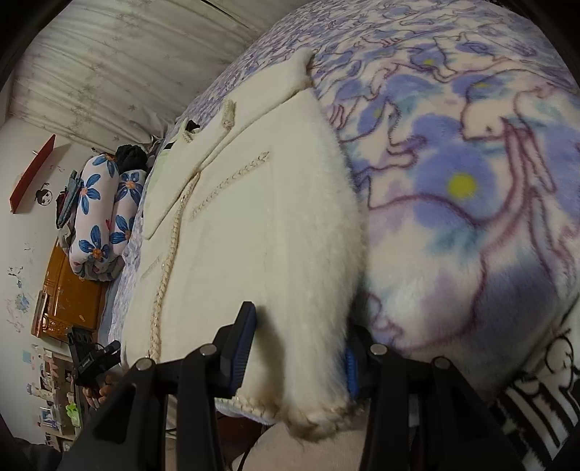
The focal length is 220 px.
the point at (169, 245) distance from lens	30 cm
nearer to lens (the point at (321, 59) / the point at (389, 211))	the point at (389, 211)
lens-to-point at (348, 303) distance	10 cm
the point at (148, 202) distance from viewpoint	57 cm
depth to the point at (273, 190)	17 cm
the point at (452, 132) camera distance	8 cm
